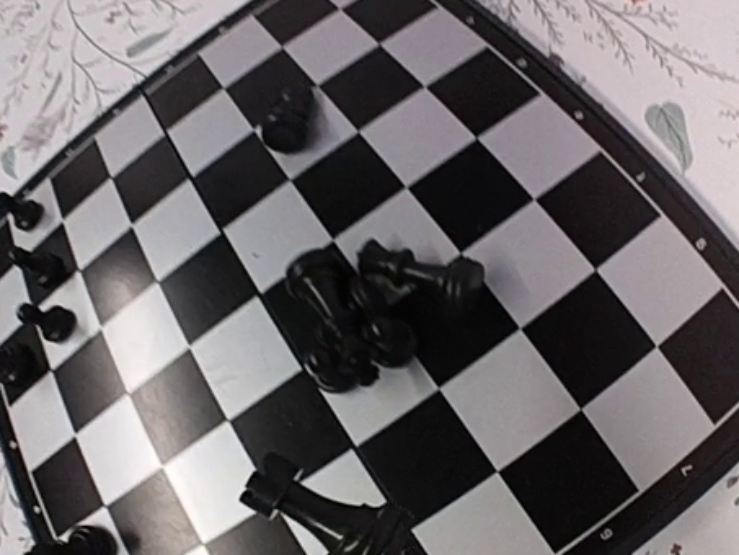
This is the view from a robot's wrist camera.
**Who's closer to the camera, the spot at pixel (193, 152) or the spot at pixel (537, 190)? Answer in a sentence.**
The spot at pixel (537, 190) is closer to the camera.

**Looking at this photo, what's the depth of the spot at pixel (338, 379) in meters? Answer in a sentence.**
Its depth is about 0.17m.

**i need the depth for the spot at pixel (646, 454)
In meters, please. Tell me briefly.**
Looks like 0.15m.

**Taking 0.3m as the threshold, is the spot at pixel (343, 470) beyond it from the camera?**
No

